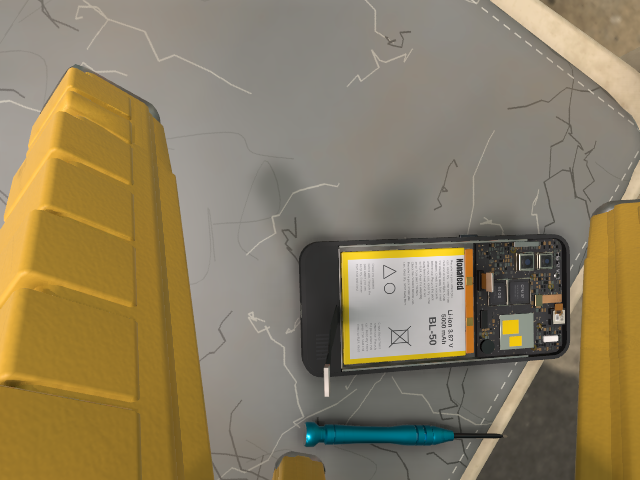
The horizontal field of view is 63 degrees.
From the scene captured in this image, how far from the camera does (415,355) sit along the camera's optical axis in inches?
11.87

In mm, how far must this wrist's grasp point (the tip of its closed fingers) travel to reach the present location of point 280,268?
161

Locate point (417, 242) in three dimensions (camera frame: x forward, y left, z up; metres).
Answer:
(0.299, -0.056, -0.001)

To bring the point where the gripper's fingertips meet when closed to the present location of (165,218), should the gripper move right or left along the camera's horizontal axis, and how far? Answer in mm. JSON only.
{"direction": "left", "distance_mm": 33}

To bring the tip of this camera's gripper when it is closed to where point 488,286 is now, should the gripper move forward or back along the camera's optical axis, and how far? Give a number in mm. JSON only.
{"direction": "forward", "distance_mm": 165}

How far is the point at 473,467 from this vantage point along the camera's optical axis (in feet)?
1.08

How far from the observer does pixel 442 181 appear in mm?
308

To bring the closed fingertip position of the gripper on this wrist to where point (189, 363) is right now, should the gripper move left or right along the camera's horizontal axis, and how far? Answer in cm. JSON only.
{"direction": "left", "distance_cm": 2.4}

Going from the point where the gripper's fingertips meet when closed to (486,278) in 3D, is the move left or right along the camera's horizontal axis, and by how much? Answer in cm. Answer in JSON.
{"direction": "right", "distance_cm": 8.9}

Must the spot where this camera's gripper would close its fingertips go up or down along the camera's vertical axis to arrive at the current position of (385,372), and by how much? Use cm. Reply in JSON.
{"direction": "down", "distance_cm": 6.3}

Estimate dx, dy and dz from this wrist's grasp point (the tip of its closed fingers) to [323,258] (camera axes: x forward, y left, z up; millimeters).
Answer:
(155, 5, 3)

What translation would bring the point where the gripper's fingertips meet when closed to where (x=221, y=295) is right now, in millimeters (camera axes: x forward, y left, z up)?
(153, 62, -17)

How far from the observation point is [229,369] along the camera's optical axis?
11.44 inches

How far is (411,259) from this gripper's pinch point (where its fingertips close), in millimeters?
170

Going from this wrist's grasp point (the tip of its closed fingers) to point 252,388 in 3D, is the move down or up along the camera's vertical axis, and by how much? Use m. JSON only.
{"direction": "down", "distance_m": 0.070}

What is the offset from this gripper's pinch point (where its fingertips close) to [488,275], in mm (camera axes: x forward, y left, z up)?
(165, -90, -7)

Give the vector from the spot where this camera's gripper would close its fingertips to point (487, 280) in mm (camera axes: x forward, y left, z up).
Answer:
(166, -89, -10)
